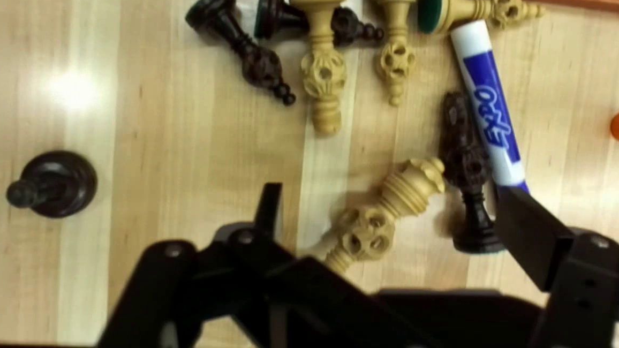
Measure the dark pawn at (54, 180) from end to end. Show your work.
Real size ≈ 3.5 cm
Edge pixels: (43, 215), (65, 150)
Size in pixels = √((65 - 43)² + (215 - 150)²) = 69 px
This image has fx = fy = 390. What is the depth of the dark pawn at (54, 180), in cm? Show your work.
Distance = focal length × real size / size in pixels = 390 × 3.5 / 69 = 19.8 cm
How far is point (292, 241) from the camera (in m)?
0.227
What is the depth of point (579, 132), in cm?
23.7
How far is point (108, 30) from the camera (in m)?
0.210
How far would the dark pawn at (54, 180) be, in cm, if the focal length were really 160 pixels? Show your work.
Distance = focal length × real size / size in pixels = 160 × 3.5 / 69 = 8.1 cm
